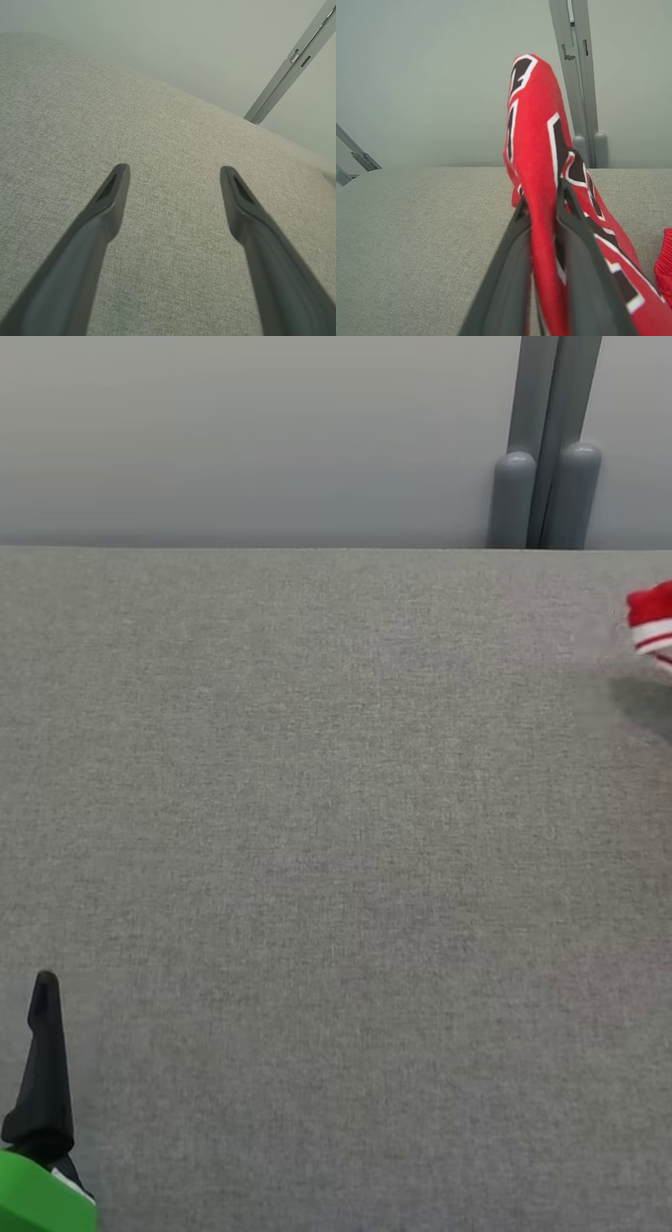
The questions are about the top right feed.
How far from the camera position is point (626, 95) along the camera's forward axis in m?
0.47

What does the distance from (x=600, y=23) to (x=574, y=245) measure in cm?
47.2

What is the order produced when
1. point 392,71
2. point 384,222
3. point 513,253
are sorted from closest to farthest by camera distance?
1. point 513,253
2. point 384,222
3. point 392,71

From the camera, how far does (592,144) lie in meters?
0.59

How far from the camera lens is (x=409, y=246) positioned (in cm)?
37.7

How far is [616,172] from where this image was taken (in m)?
0.36

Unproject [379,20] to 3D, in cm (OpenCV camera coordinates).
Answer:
(-27.8, -33.3, 55.0)

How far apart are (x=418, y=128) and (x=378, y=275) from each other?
50.5 centimetres

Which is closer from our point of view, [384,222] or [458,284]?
[458,284]

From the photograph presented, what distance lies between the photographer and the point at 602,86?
1.569 feet

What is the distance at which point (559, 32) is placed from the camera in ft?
1.43

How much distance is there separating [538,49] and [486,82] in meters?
0.15

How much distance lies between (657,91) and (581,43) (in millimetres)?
190

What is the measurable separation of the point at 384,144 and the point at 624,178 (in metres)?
0.84

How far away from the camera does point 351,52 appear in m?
0.65

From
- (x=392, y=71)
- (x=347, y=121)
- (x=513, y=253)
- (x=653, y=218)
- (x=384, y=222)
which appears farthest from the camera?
(x=347, y=121)

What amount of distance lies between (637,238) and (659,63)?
1.178 feet

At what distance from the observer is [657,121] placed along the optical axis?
1.584ft

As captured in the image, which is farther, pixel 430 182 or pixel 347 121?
pixel 347 121

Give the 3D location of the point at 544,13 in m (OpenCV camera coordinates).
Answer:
(0.077, -0.294, 0.423)

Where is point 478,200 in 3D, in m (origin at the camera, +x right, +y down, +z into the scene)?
(-0.040, 0.055, 0.393)

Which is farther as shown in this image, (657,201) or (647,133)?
(647,133)

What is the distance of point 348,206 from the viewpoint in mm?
530
